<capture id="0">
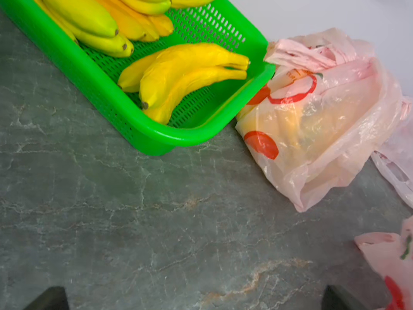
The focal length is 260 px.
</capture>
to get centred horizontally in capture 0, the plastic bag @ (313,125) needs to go left.
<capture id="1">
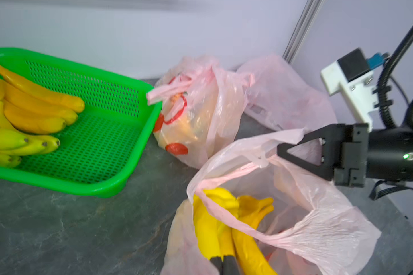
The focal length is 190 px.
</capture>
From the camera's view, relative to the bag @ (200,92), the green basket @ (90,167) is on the left.
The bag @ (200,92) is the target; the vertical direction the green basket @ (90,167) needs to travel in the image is up.
